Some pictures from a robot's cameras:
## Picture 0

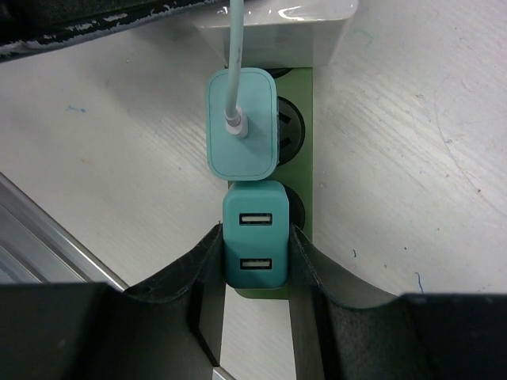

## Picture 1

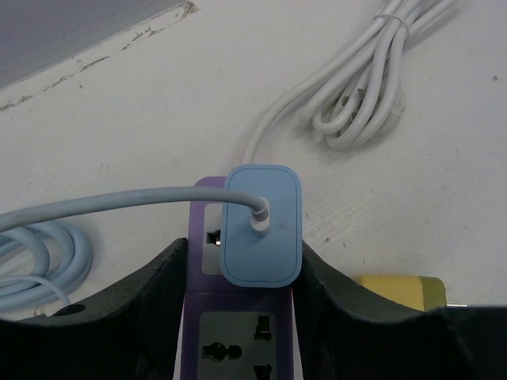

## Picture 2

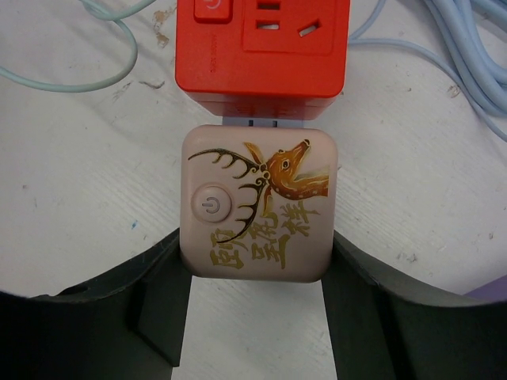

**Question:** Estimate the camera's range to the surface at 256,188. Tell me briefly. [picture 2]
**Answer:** Roughly 10.8 centimetres.

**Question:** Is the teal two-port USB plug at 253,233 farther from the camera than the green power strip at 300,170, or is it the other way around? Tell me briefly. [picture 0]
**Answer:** The green power strip lies farther out.

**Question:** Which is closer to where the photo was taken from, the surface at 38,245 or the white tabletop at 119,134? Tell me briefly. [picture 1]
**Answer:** The surface at 38,245 is in front.

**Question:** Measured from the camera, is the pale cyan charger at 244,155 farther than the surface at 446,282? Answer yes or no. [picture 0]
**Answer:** No.

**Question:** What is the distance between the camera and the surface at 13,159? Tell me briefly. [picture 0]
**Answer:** It's roughly 23.9 centimetres from the lens.

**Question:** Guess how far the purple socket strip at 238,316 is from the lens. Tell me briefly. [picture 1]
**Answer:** It's about 11.7 centimetres away.

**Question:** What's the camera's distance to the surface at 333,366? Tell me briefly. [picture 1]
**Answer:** 6.3 centimetres, roughly.

